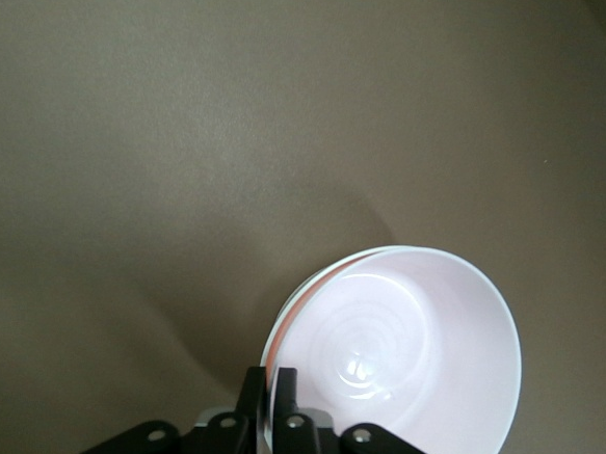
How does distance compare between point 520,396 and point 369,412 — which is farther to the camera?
point 520,396

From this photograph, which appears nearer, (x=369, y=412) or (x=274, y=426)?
(x=274, y=426)

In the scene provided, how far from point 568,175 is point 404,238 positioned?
0.361 feet

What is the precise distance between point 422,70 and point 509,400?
6.52 inches

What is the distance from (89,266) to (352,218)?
0.129 meters

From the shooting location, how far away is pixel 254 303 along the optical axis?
0.201 metres

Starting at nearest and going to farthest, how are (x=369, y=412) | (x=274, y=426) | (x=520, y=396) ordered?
(x=274, y=426), (x=369, y=412), (x=520, y=396)

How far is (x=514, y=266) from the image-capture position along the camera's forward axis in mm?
234

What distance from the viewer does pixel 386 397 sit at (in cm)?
20.3

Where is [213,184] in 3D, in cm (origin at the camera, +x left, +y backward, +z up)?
(4.3, -19.4, 2.0)

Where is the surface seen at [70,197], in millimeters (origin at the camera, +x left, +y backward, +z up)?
(105, -180, 13)

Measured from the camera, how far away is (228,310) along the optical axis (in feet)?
0.649

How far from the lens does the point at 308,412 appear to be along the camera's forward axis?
130mm

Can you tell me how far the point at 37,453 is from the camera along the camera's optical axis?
0.594 ft

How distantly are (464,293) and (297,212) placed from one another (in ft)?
0.285

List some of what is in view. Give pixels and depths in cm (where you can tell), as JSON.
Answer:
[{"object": "white bowl", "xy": [280, 322]}, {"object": "pink bowl", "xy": [409, 350], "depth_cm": 20.4}]

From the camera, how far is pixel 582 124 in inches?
9.41

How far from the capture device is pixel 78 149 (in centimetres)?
18.0
